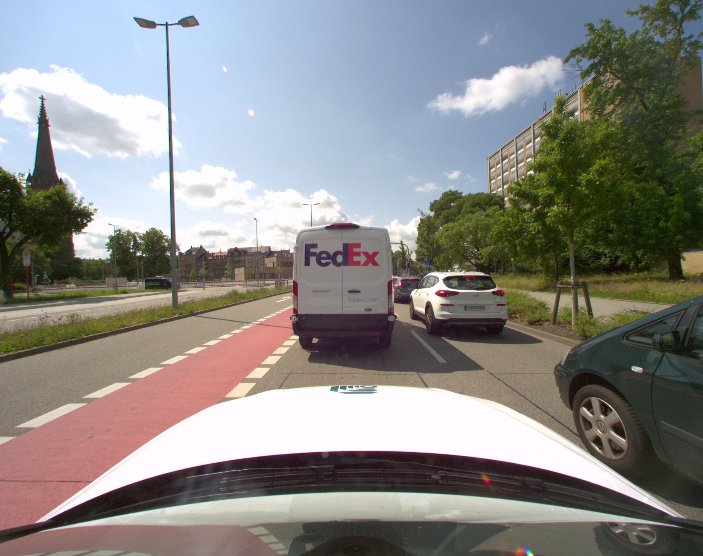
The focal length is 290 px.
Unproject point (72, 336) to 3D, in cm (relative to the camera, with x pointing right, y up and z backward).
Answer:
(-666, -138, -684)

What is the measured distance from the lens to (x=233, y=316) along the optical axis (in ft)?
36.3

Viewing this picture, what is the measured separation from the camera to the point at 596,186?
20.4 ft

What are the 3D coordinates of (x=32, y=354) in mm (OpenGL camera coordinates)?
(-6420, -1527, -5756)

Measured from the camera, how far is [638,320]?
6.98ft

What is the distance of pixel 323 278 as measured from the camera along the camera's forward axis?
5502mm

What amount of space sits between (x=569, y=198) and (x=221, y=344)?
9253mm

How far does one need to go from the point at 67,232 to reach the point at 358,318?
31443 mm

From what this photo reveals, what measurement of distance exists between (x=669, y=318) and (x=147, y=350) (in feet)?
25.6

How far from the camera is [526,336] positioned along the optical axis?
7.13 metres

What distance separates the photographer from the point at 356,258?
5.49 metres

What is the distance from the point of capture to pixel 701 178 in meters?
12.8

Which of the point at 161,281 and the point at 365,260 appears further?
the point at 161,281

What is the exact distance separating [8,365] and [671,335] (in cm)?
889

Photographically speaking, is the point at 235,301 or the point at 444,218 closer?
the point at 235,301

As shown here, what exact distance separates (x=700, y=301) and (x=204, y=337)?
8206mm

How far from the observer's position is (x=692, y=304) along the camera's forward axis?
1822 millimetres

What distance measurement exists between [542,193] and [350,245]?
5260 mm

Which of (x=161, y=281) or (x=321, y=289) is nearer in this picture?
(x=321, y=289)

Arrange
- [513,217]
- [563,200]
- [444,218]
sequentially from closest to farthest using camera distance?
[563,200]
[513,217]
[444,218]

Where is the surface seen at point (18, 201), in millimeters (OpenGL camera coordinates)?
(-26570, 6007, -22745)

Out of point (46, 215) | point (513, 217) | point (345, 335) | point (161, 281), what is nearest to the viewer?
point (345, 335)

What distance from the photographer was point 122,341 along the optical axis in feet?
22.9
